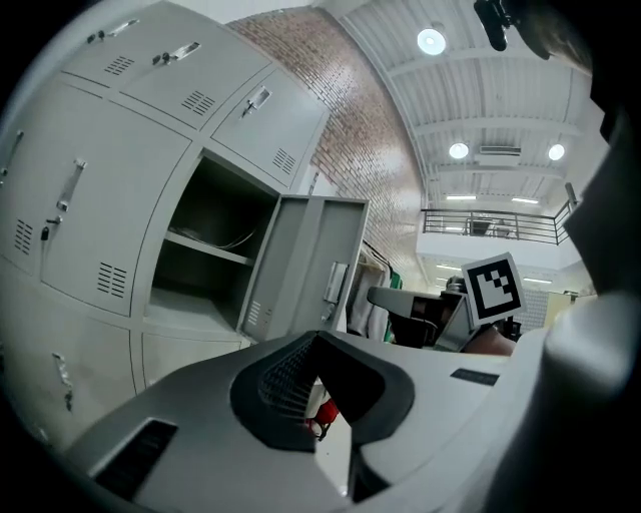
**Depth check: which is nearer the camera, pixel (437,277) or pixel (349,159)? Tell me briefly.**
Pixel (349,159).

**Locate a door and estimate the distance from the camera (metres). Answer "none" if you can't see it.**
(305,270), 0.3 metres

